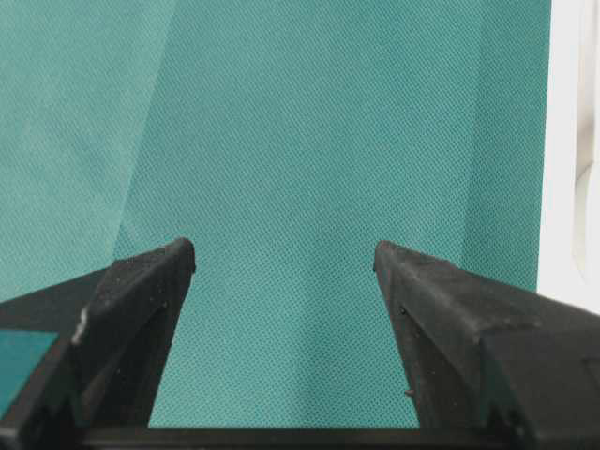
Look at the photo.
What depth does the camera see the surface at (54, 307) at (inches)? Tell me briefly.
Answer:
Looking through the camera, the surface at (54, 307) is about 3.9in away.
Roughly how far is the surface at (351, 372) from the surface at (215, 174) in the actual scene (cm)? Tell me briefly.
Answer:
The distance from the surface at (351, 372) to the surface at (215, 174) is 9.2cm.
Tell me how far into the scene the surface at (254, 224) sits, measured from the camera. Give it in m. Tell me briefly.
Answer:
The distance between the lens and the surface at (254, 224) is 0.234m.
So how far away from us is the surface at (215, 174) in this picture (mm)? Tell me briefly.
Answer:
The range from the camera to the surface at (215, 174) is 236mm.
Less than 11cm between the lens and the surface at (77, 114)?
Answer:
nope
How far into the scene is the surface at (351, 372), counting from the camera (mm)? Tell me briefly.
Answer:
The surface at (351, 372) sits 228mm from the camera.
